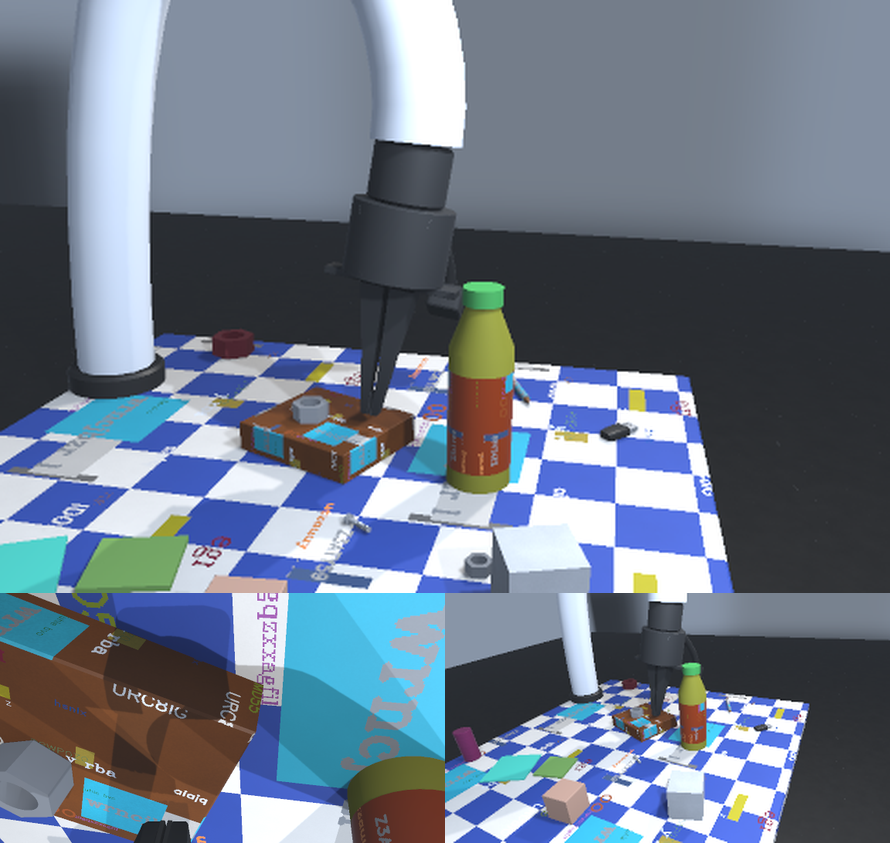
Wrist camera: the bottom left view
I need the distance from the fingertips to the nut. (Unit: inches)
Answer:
1.9 in
